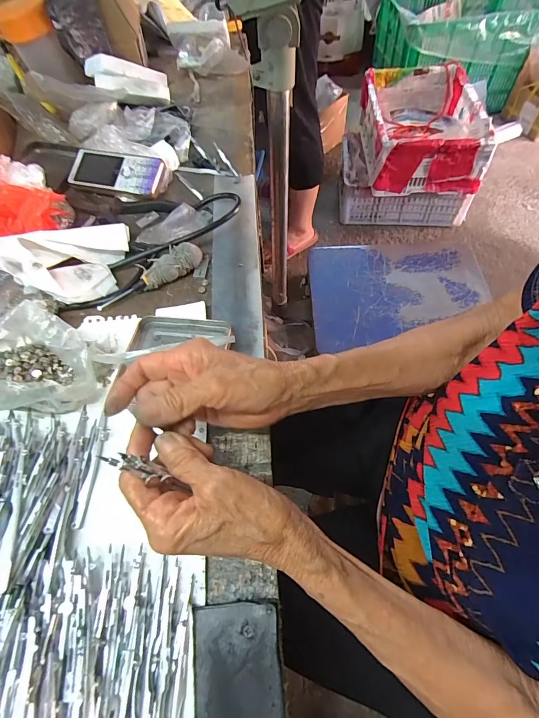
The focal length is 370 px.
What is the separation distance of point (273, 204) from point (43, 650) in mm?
794

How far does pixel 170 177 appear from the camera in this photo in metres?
0.501

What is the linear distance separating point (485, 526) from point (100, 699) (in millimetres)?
255

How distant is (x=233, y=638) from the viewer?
239 millimetres

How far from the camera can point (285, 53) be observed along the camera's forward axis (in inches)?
21.87

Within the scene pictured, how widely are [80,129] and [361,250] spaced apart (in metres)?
0.850

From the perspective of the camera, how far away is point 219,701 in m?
0.224

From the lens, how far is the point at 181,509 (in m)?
0.207

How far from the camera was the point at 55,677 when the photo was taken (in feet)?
0.731

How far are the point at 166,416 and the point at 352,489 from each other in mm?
326

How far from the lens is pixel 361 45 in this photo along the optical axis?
1.975 metres

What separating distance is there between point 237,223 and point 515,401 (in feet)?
1.125

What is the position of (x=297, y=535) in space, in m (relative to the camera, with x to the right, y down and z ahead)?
(0.016, 0.100, 0.210)

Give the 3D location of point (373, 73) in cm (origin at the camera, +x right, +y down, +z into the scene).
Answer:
(36.9, -101.0, 130.9)

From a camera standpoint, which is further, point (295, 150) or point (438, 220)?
point (438, 220)

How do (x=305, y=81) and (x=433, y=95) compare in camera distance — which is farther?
(x=433, y=95)

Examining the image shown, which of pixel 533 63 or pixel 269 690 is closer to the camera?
pixel 269 690

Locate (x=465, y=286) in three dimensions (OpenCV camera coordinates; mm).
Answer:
(570, -212, 1074)

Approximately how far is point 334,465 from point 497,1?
2.365 m

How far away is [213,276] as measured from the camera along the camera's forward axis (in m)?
0.410

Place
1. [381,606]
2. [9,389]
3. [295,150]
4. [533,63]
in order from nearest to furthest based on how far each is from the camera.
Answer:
[381,606] → [9,389] → [295,150] → [533,63]

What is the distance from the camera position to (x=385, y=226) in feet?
4.571

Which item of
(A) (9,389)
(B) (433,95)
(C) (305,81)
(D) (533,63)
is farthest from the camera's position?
(D) (533,63)
